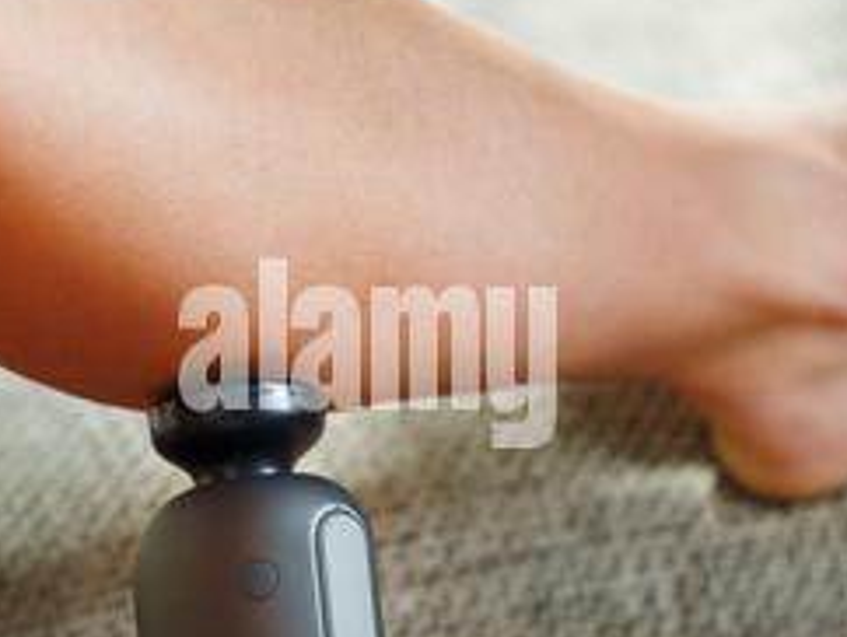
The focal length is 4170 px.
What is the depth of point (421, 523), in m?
1.204
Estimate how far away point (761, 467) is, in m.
1.232
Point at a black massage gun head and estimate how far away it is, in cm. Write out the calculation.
Location: (239, 428)
Endpoints: (155, 442), (323, 418)
Apparent size = sqrt((323 - 155)^2 + (442 - 418)^2) = 170 px
True size ≈ 4.2 cm
Distance = focal length * true size / apparent size = 4170 * 4.2 / 170 = 103.0 cm
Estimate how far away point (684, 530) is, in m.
1.226
